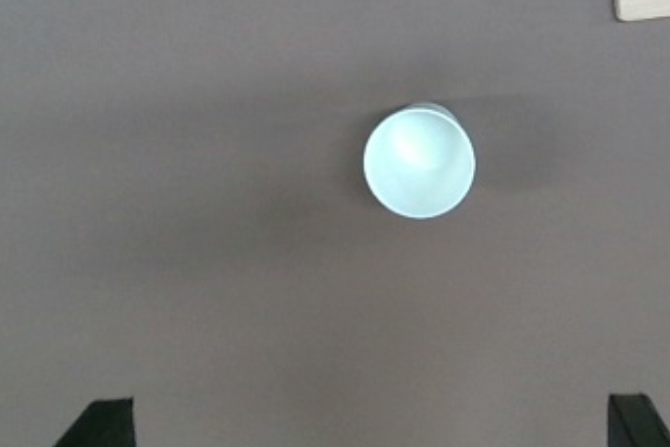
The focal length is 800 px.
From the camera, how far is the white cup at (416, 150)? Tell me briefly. 57.8 centimetres or so.
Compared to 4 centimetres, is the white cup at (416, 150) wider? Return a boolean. True
